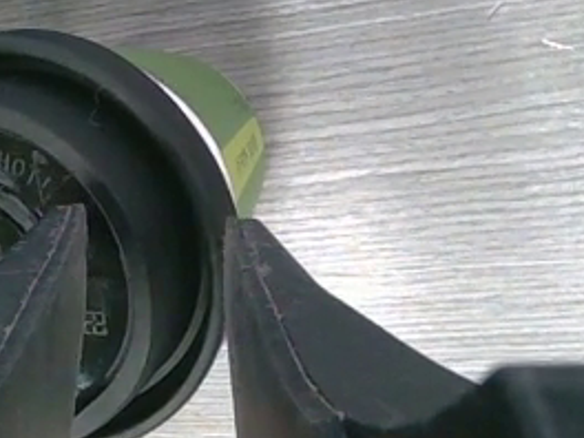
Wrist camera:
For the surface at (36, 51) versus the surface at (288, 122), the deeper object is the surface at (288, 122).
The distance from the camera to the surface at (120, 388) is 0.16m.
From where the picture was taken, the surface at (49, 116) is about 0.15m away.
